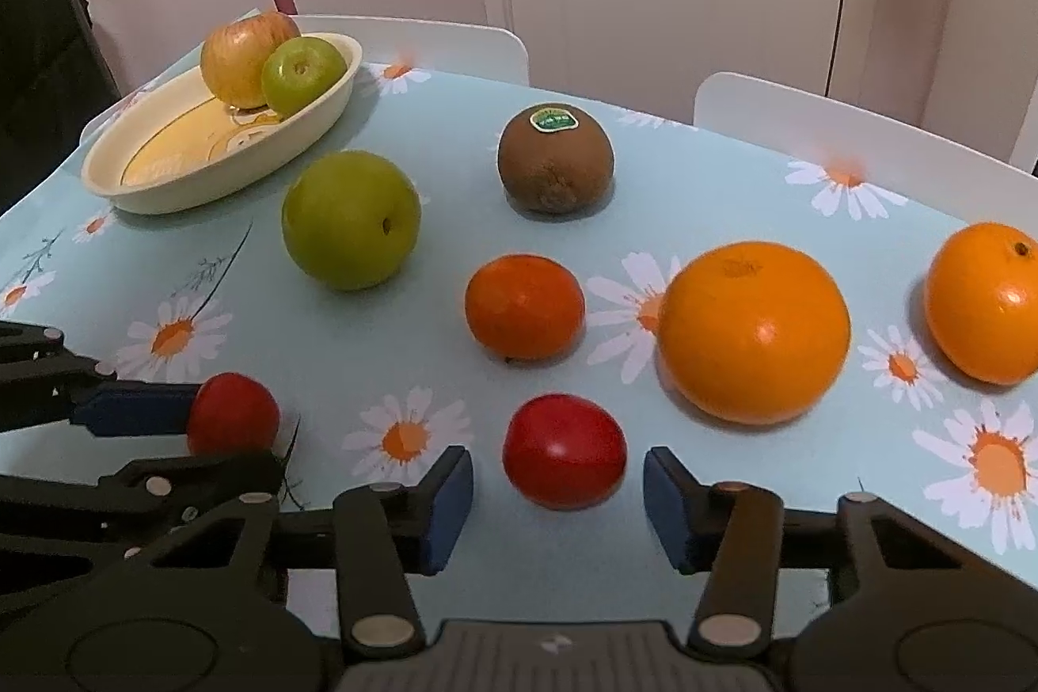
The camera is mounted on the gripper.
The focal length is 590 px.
Q: For the mandarin at column 524, row 306 to have a larger x coordinate than the fruit at column 237, row 412, which way must the x-axis increase across the image: left or right?
A: right
Q: If a bug swapped left and right in a detector, which object would it wrongly call the right one, the mandarin at column 524, row 306 or the fruit at column 237, row 412?
A: the fruit
